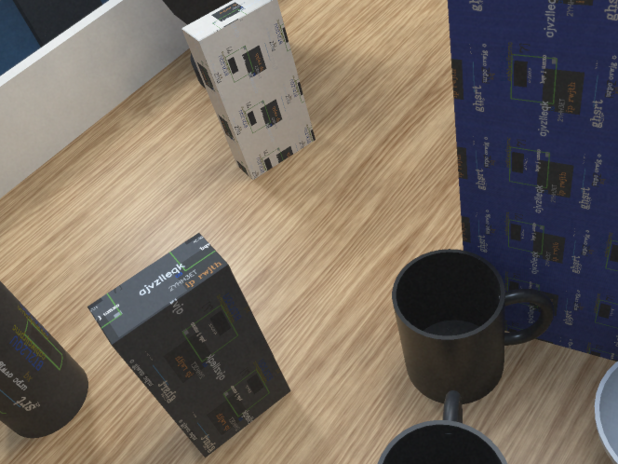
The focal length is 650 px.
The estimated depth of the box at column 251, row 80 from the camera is 656mm.
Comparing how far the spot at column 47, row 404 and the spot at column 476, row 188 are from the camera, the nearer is the spot at column 476, row 188.
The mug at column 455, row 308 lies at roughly 535mm from the camera.
